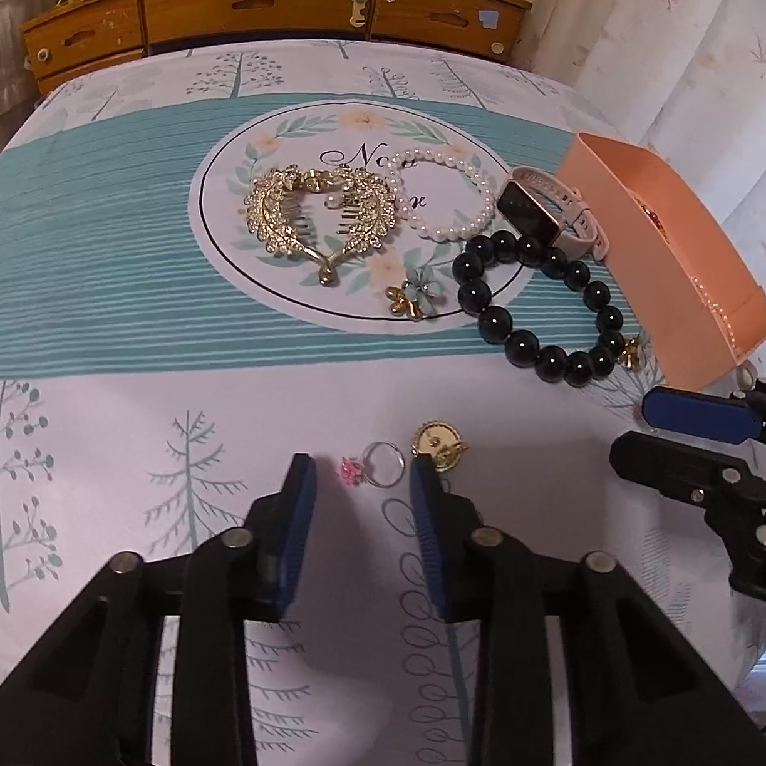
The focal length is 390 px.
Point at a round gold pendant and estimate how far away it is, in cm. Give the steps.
Pixel: (436, 445)
Opposite edges: (418, 430), (460, 459)
Apparent span = √((460 − 418)² + (459 − 430)²) = 51 px
Physical span ≈ 1.9 cm
Distance = focal length × physical span / apparent span = 390 × 1.9 / 51 = 14.5 cm
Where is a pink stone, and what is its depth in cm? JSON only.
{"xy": [382, 463], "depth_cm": 13.5}
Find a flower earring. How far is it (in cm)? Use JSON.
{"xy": [418, 292], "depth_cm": 15.7}
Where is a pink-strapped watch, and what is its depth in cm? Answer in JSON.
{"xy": [531, 210], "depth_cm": 18.3}
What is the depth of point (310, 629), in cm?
10.5
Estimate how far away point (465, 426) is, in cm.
14.4
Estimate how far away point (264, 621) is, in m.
0.066
